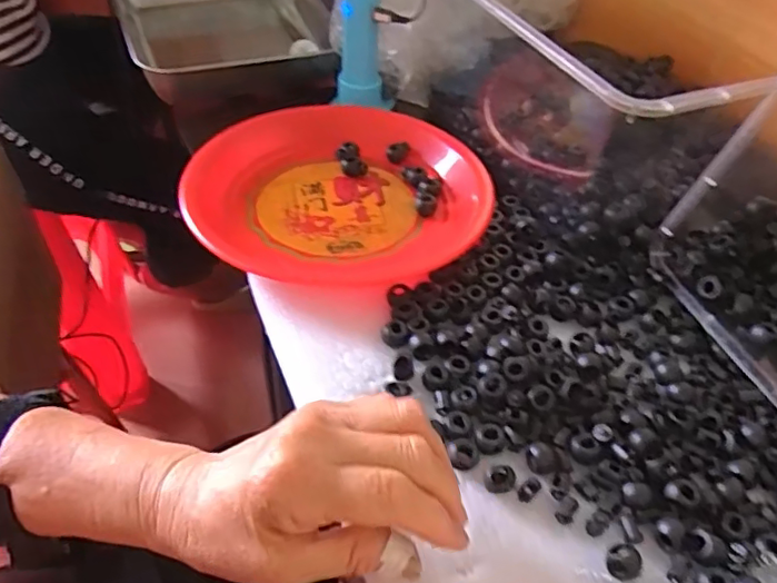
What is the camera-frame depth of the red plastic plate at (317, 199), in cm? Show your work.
Opposite edges: (180, 181), (493, 215)
Actual size parallel to the image plane ≈ 25.0 cm
Size in pixels = sqrt((493 - 180)^2 + (215 - 181)^2) = 315 px
Focal length ≈ 620 px
Distance = focal length * actual size / size in pixels = 620 * 25.0 / 315 = 49.2 cm
